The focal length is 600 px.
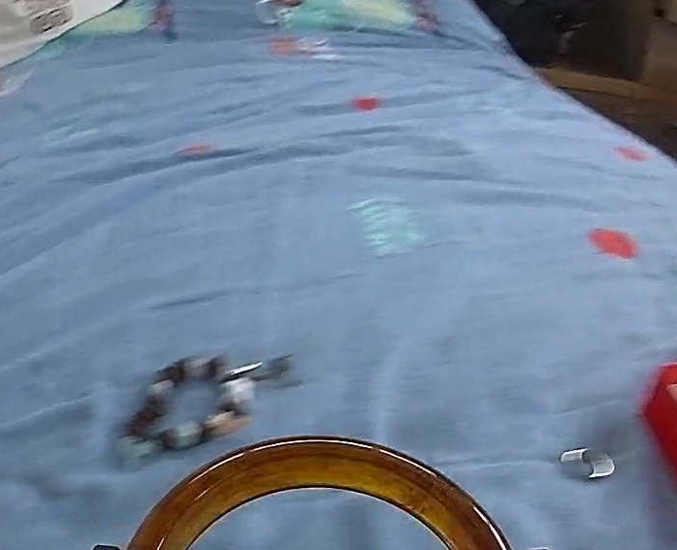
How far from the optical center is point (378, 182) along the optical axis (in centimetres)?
55.3

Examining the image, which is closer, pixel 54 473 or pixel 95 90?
pixel 54 473

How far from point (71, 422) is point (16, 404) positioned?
1.60 inches

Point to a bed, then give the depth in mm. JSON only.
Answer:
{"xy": [213, 204], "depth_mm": 500}

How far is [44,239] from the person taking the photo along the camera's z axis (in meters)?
0.448

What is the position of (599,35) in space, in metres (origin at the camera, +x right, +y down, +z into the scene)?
(0.806, -0.788, 1.652)

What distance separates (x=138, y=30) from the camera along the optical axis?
44.59 inches

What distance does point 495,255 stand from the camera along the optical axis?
455 millimetres

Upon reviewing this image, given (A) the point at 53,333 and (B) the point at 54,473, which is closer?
(B) the point at 54,473

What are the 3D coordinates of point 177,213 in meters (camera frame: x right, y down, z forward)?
(-0.132, -0.054, 0.483)

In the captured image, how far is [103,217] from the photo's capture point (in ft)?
1.571

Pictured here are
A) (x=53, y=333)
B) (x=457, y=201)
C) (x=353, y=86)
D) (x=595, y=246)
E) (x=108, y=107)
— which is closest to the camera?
(x=53, y=333)

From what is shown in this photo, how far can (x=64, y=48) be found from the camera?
1.074 m

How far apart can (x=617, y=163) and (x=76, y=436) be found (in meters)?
0.673

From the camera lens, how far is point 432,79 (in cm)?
90.2

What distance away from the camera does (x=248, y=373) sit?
0.320 metres

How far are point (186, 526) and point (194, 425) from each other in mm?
191

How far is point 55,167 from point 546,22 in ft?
4.523
